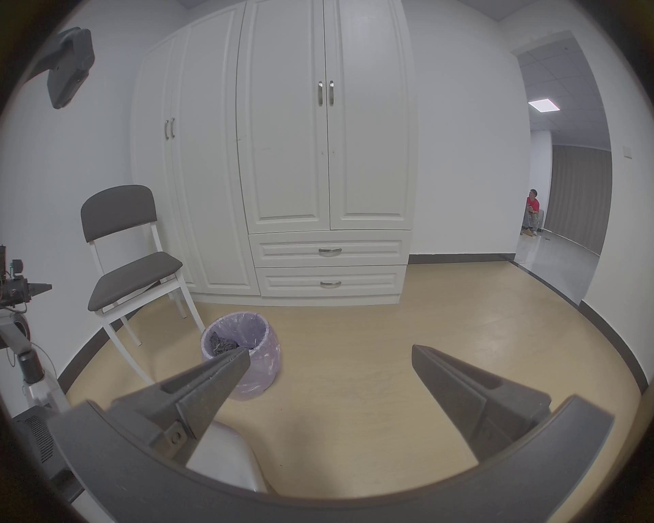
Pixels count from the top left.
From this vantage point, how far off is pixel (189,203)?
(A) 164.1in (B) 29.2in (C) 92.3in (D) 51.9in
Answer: B
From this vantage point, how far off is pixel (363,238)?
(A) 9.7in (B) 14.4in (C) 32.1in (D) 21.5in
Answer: C
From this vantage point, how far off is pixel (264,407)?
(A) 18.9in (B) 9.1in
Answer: A
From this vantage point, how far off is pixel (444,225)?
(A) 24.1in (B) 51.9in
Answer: B
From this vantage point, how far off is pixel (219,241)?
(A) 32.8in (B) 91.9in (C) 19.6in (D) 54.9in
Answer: A
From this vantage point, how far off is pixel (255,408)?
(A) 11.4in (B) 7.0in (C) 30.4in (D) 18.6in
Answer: D
